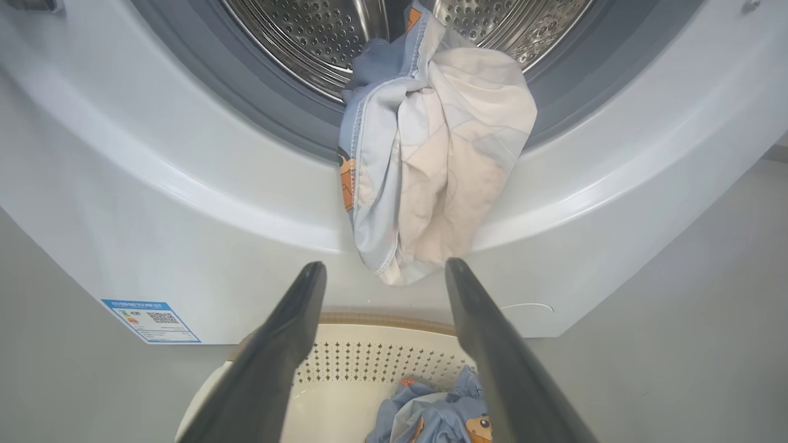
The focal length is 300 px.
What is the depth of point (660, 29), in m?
0.156
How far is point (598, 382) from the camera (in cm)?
40.4
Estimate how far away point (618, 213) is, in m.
0.240
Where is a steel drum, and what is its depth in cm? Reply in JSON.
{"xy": [295, 31], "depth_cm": 40.9}
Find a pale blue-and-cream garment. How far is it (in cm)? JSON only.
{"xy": [430, 160], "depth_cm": 19.2}
